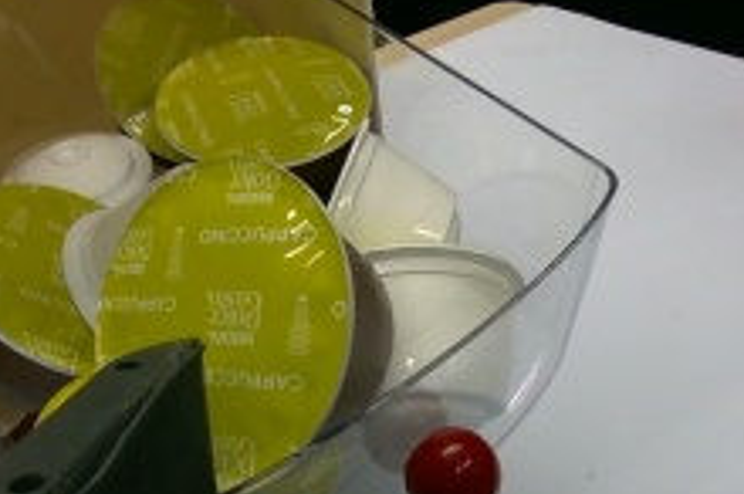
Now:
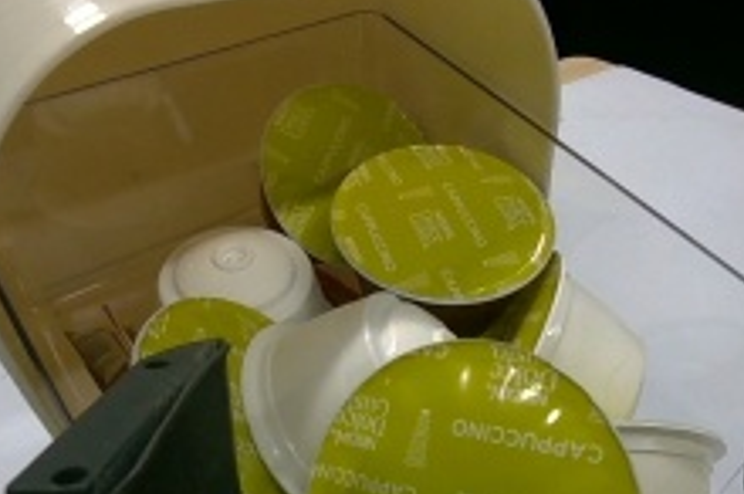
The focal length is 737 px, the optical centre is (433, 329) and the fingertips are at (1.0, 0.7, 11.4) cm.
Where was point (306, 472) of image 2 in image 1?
[99, 310]
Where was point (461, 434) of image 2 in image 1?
[206, 241]
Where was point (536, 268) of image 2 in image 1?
[347, 134]
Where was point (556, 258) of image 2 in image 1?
[369, 125]
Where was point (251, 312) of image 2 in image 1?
[85, 200]
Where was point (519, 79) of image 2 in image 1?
out of view
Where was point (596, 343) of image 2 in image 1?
[403, 193]
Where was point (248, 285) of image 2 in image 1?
[83, 177]
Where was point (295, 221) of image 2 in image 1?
[134, 121]
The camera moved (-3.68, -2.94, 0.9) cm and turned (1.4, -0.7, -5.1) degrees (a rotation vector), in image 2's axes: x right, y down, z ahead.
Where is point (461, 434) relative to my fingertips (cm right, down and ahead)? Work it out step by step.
Match in image 1: (206, 241)
Lens distortion: small
Without the rotation = (206, 241) rotated by (-1.4, 0.7, 5.1) degrees = (224, 240)
Parallax in x = 224 - 461 = -237 px
Pixels from centre = 224 - 433 = -209 px
Depth = (focal length * move right - pixels from centre * move ahead) / parallax = (737 * (-3.68) - (-209) * 0.9) / (-237) = (-2712.16 - (-188.1)) / (-237) = -2524.06 / (-237) = 10.7 cm
Right of the camera = (x - centre x) * depth / focal length = (461 - 433) * 10.7 / 737 = 0.4 cm
Down from the camera = (y - centre y) * depth / focal length = (434 - 329) * 10.7 / 737 = 1.5 cm
From the fingertips = (right, down, depth) - fingertips = (0.4, 1.5, 10.7) - (1.0, 0.7, 11.4) = (-0.6, 0.8, -0.7) cm
Is that point where the fingertips would close? yes
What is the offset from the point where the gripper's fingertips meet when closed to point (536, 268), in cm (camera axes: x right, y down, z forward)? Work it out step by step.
Match in image 1: (347, 134)
Lens distortion: small
Without the rotation = (347, 134) rotated by (-1.4, 0.7, 5.1) degrees = (373, 147)
Parallax in x = 373 - 536 = -163 px
Pixels from centre = 373 - 433 = -60 px
Depth = (focal length * move right - pixels from centre * move ahead) / parallax = (737 * (-3.68) - (-60) * 0.9) / (-163) = (-2712.16 - (-54)) / (-163) = -2658.16 / (-163) = 16.3 cm
Right of the camera = (x - centre x) * depth / focal length = (536 - 433) * 16.3 / 737 = 2.3 cm
Down from the camera = (y - centre y) * depth / focal length = (268 - 329) * 16.3 / 737 = -1.3 cm
From the fingertips = (right, down, depth) - fingertips = (2.3, -1.3, 16.3) - (1.0, 0.7, 11.4) = (1.3, -2.0, 4.9) cm
Is that point where the fingertips would close? no
